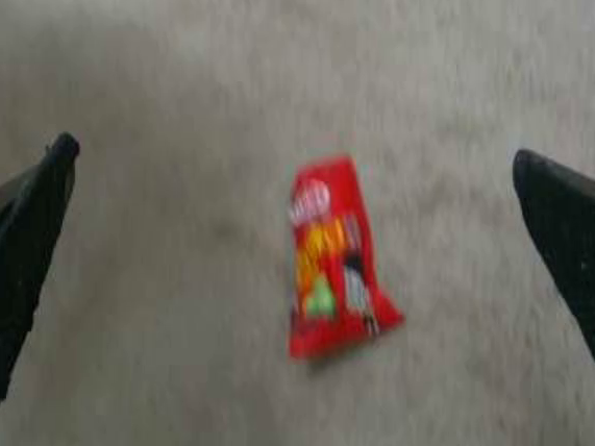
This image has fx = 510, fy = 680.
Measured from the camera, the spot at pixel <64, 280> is 21.3 cm away.
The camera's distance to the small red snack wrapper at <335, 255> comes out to 20.8 cm.
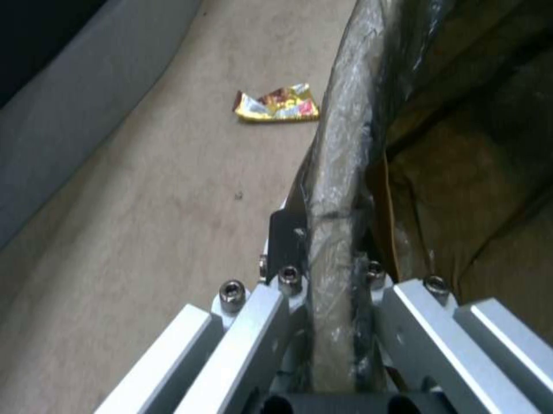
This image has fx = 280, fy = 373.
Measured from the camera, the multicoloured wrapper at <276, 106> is 66.5 cm away.
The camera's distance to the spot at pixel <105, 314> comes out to 49.3 cm.
